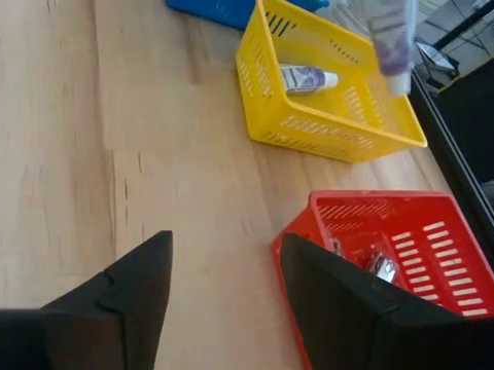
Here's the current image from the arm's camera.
Give the straight-line distance between the red basket located at x=409, y=224 and the tool tip.
A. 31.4 centimetres
B. 22.1 centimetres

B. 22.1 centimetres

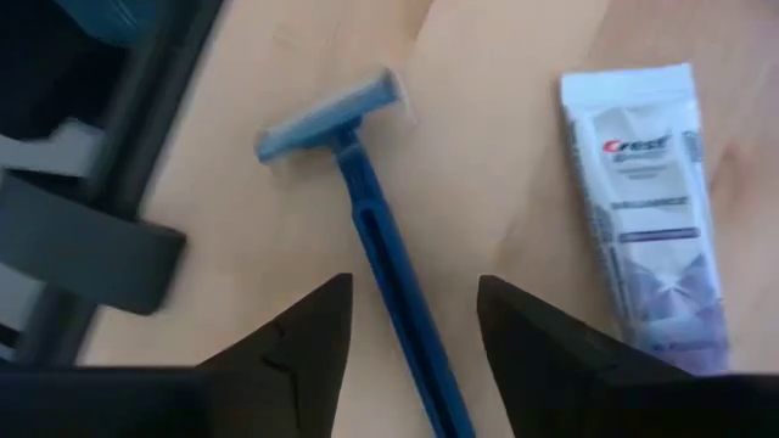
Give the straight-line distance between the toothpaste tube located at x=631, y=107 and the tool tip.
A. 7.4 centimetres
B. 32.5 centimetres
C. 15.5 centimetres

A. 7.4 centimetres

